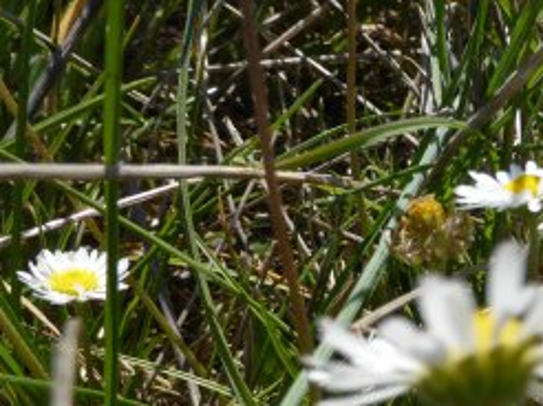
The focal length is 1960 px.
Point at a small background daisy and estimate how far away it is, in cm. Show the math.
Location: (71, 276)
Edges: (18, 276), (126, 274)
Size in the image = √((126 - 18)² + (276 - 274)²) = 108 px
Actual size ≈ 1.6 cm
Depth = focal length × actual size / size in the image = 1960 × 1.6 / 108 = 29.0 cm
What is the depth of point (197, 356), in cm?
30.5
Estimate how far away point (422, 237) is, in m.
0.244
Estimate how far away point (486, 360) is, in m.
0.170
